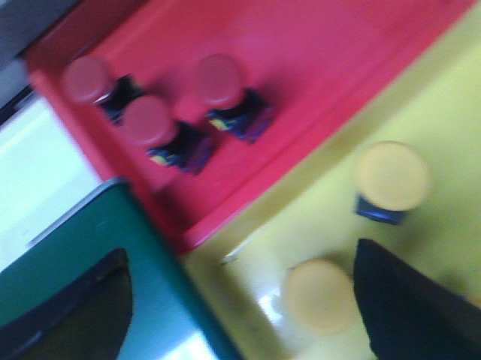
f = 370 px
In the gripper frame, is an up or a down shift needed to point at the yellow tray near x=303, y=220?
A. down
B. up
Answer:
A
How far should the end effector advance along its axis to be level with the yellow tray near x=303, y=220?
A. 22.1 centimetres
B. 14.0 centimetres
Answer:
B
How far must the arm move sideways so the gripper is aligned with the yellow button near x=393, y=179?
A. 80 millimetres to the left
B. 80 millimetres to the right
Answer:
B
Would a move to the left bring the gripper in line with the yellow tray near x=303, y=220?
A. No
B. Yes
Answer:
A
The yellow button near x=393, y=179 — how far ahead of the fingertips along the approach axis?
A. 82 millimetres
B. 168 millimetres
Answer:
A
